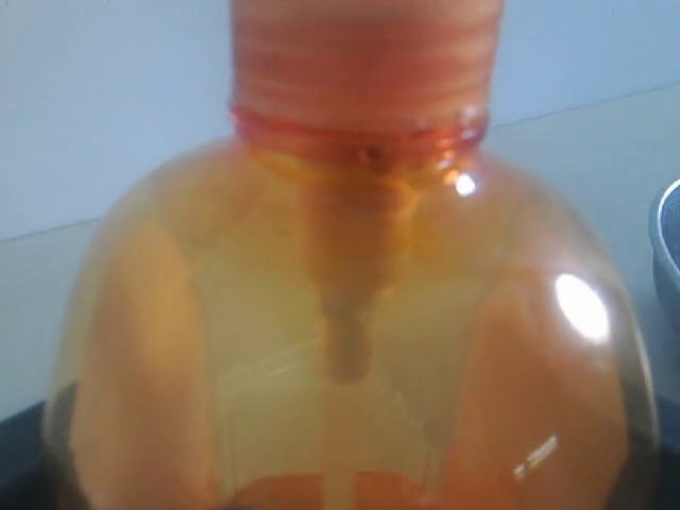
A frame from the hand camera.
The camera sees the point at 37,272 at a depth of 0.39 meters.
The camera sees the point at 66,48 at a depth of 0.35 meters.
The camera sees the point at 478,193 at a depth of 0.47 meters.
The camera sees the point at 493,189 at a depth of 0.47 meters.
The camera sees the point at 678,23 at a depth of 0.56 meters.
